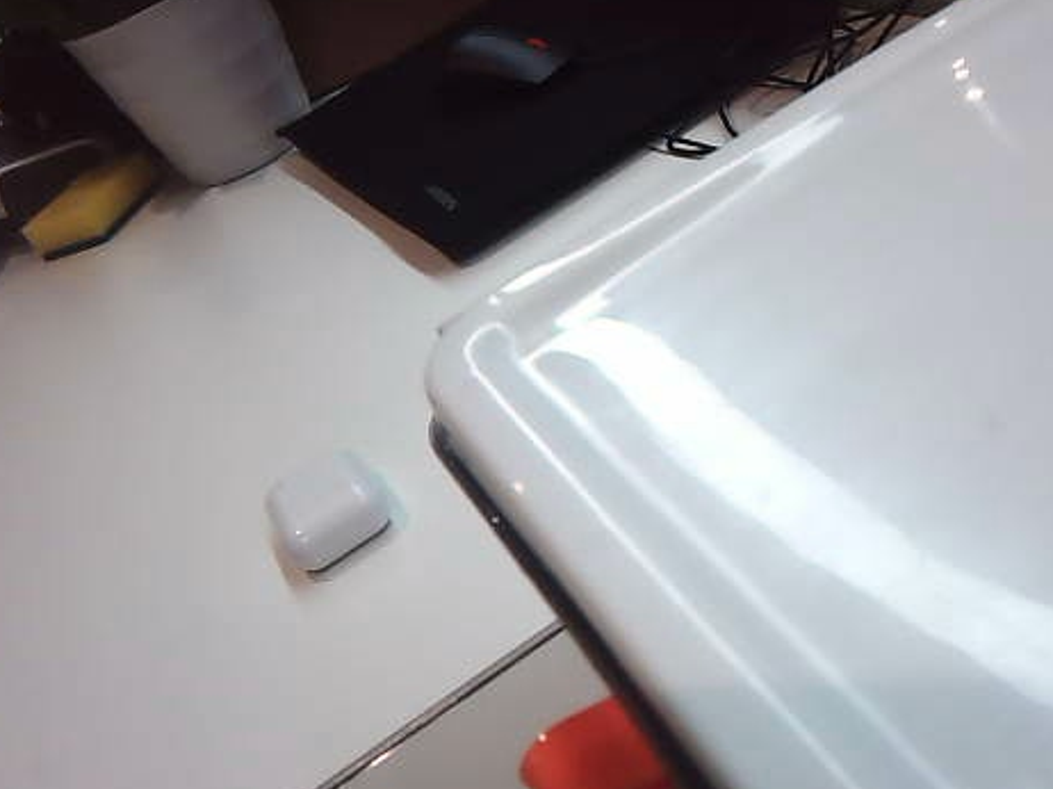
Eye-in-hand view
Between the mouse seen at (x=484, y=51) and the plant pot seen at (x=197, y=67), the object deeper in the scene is the plant pot.
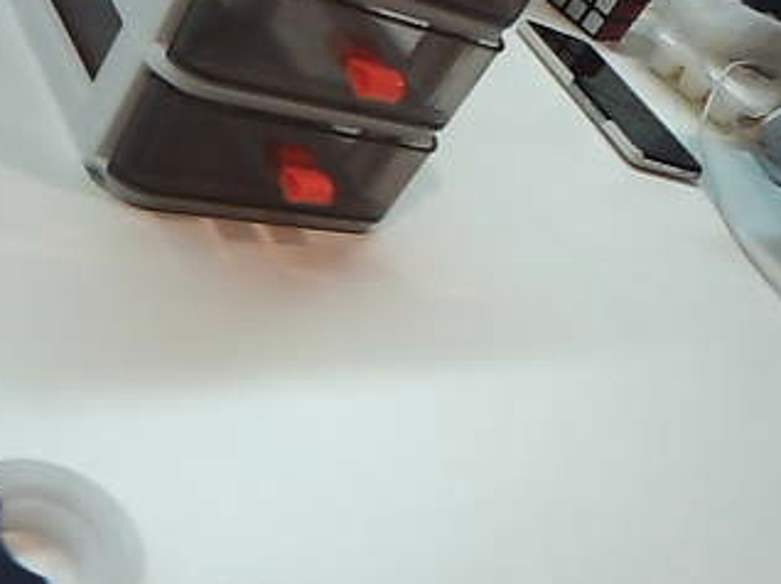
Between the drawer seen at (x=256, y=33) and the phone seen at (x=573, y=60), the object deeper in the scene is the phone.
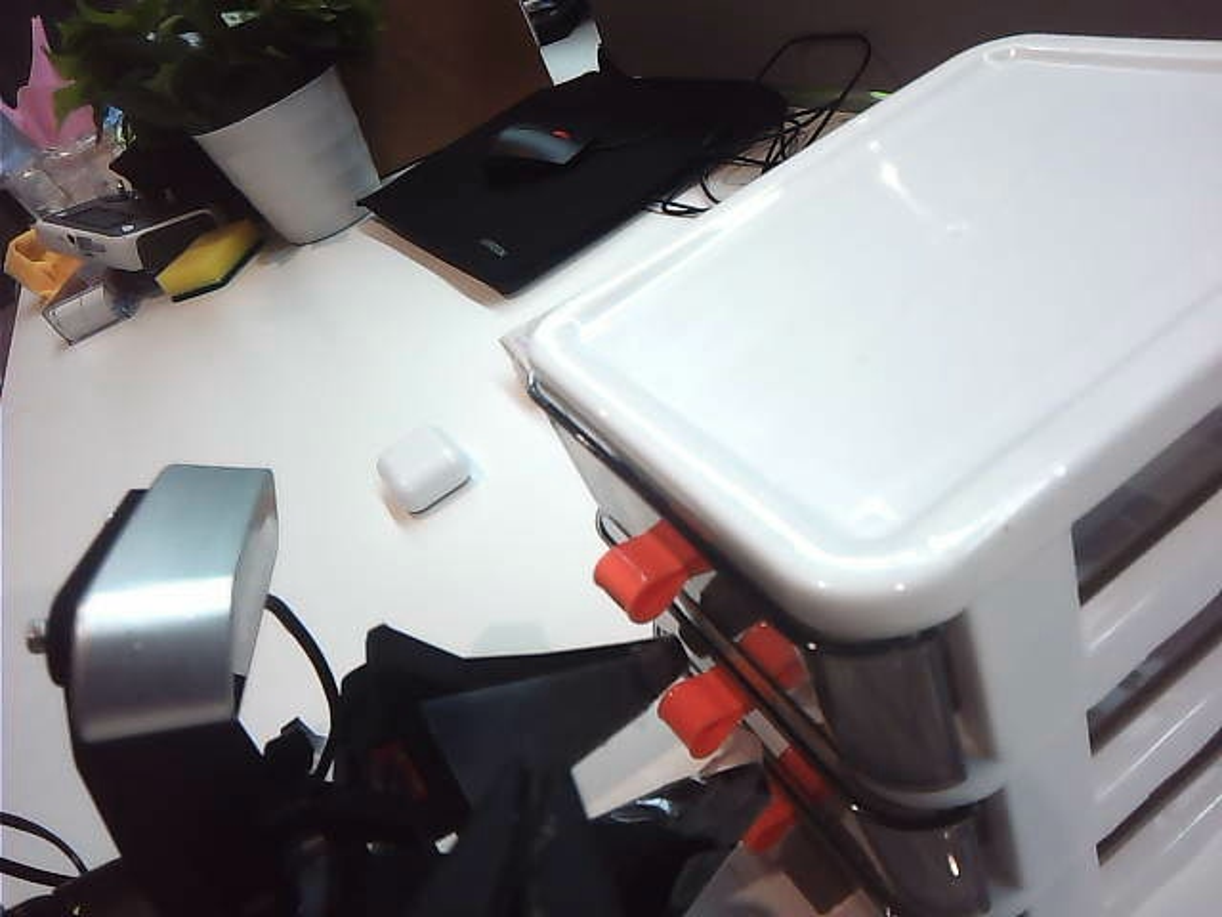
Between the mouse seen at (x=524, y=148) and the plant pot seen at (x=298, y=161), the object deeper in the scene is the plant pot.
